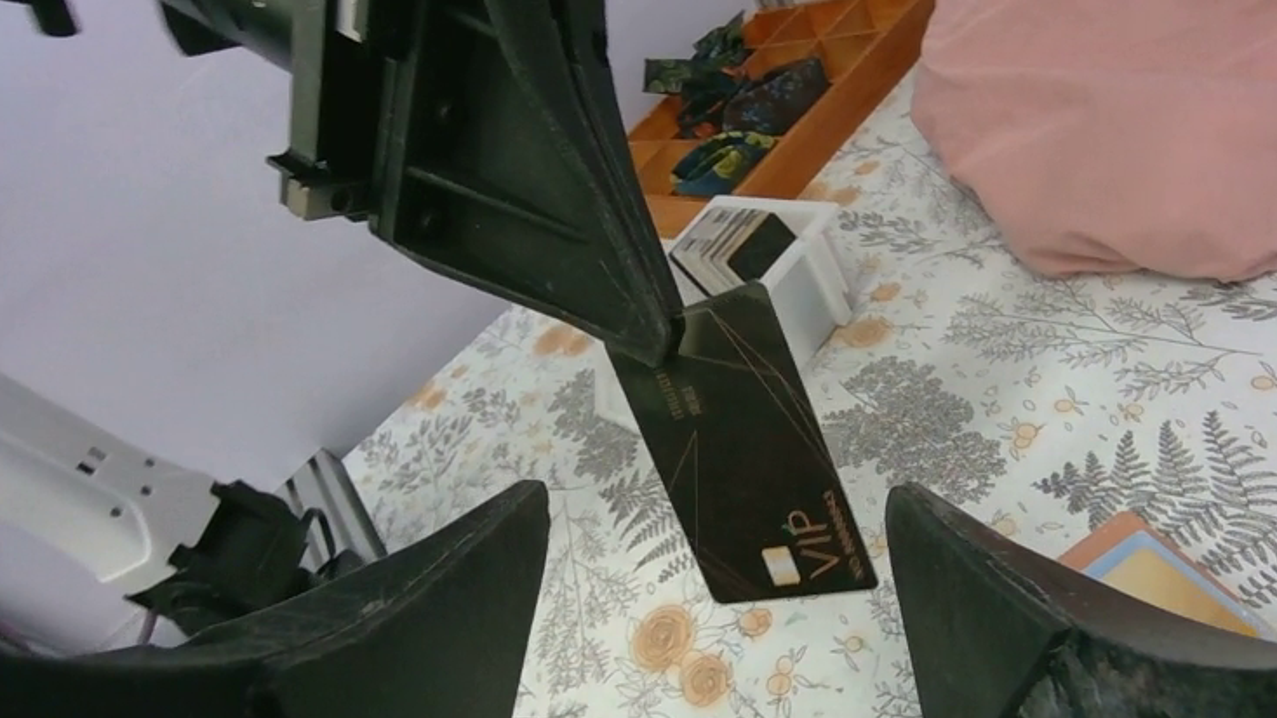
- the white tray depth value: 19.5 in
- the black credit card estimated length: 3.3 in
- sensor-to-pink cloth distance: 16.2 in
